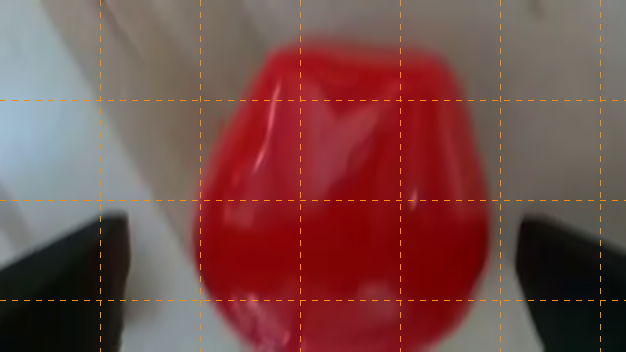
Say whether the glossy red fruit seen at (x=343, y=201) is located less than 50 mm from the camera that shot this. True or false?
false
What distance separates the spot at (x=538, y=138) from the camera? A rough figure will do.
105 mm
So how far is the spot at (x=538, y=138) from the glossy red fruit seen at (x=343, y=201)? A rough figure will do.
36 mm
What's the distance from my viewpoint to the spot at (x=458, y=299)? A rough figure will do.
102 mm
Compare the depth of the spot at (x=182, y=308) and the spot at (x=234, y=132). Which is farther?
the spot at (x=182, y=308)
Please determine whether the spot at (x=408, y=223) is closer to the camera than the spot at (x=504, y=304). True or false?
true
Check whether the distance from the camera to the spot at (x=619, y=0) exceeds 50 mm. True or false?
true
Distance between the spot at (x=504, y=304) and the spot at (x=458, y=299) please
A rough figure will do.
21 mm
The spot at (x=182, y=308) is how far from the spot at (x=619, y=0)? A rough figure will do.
105 mm
